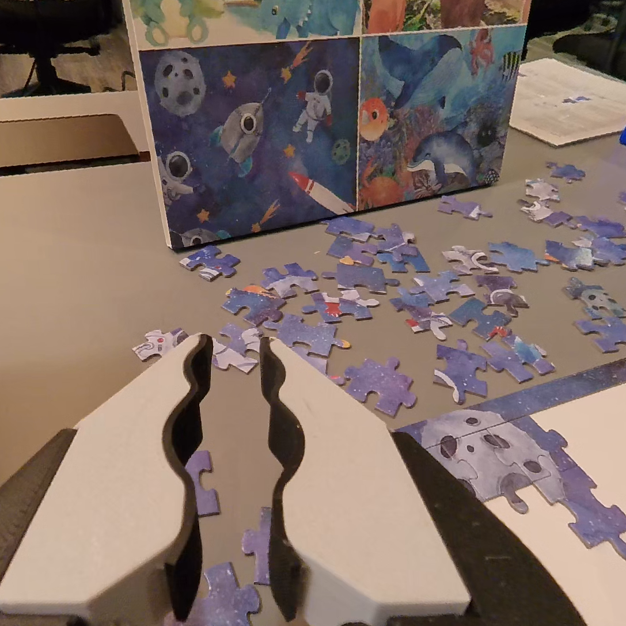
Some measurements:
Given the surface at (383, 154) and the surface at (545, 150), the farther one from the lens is the surface at (545, 150).
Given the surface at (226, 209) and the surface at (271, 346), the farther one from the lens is the surface at (226, 209).
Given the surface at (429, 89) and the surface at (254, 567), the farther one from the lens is the surface at (429, 89).
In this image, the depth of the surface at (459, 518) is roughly 0.076m.
